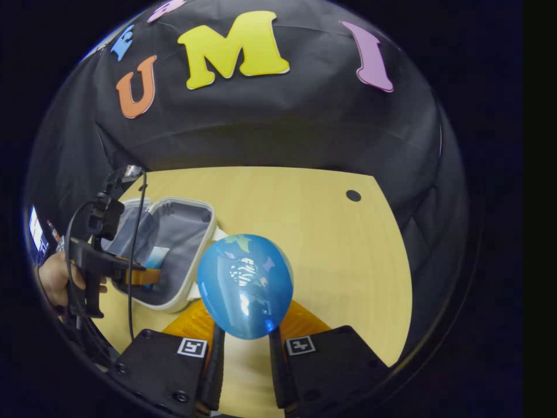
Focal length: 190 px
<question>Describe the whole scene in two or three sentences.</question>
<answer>A fisheye view shows a gripper with orange fingers around a shiny, rounded blue object over a light wood table. On the left, a second, hand-held device reaches toward a grey-lined container. Colourful letters are fixed to a dark cloth backdrop behind the table.</answer>
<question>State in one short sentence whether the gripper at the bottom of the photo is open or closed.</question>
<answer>The gripper is partly closed, with its fingers on either side of a rounded object.</answer>
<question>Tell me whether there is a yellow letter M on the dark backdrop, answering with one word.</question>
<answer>Yes</answer>
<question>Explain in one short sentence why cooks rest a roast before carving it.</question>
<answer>Resting lets the meat hold on to more of its juices when it is cut.</answer>
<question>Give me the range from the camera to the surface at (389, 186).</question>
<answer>around 28.7 in</answer>
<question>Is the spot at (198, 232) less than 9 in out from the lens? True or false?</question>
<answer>false</answer>
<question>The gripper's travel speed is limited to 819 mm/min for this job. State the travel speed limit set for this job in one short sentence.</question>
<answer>The travel speed limit is 819 mm/min.</answer>
